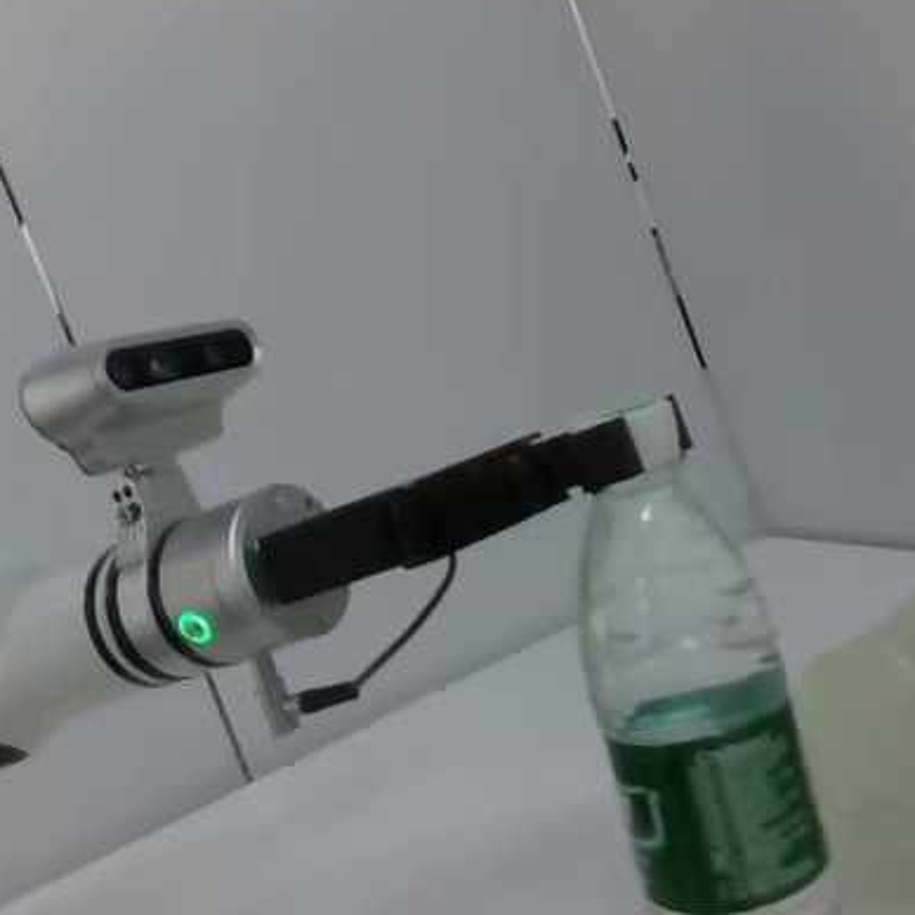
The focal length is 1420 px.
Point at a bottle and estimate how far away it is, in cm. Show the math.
Position in the image: (685, 670)
Opposite edges: (598, 715), (781, 669)
Span in pixels = √((781 − 598)² + (715 − 669)²) = 189 px
True span ≈ 5.6 cm
Depth = focal length × true span ÷ span in pixels = 1420 × 5.6 ÷ 189 = 42.1 cm
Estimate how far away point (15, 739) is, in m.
0.580
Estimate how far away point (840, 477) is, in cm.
93.0
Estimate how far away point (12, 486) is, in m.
0.915
